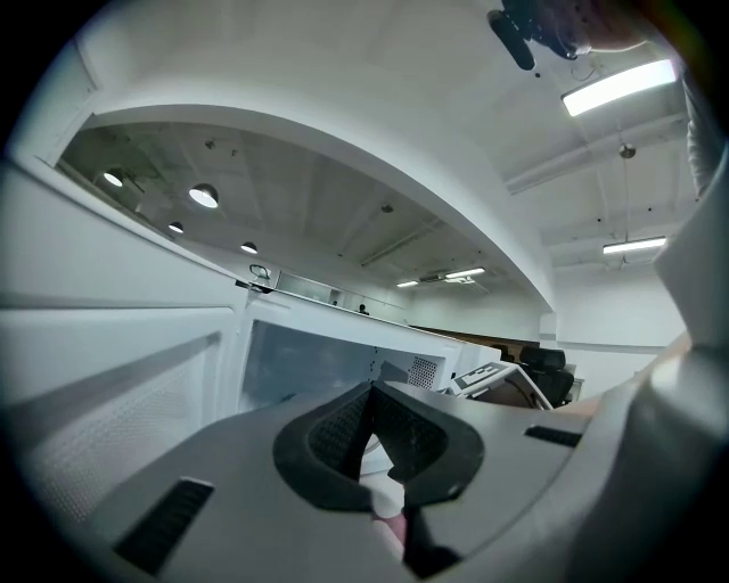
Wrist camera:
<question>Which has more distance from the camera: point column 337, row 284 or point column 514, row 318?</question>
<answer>point column 337, row 284</answer>
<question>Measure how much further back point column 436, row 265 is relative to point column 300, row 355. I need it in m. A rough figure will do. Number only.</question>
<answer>3.8</answer>
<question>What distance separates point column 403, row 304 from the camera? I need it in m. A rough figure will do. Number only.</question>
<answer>5.4</answer>
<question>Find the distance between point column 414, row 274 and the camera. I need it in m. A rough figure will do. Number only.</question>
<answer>4.9</answer>
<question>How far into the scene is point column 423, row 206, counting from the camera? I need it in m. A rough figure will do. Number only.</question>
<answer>1.4</answer>
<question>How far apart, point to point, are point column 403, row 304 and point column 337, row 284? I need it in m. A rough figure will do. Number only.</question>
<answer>2.2</answer>
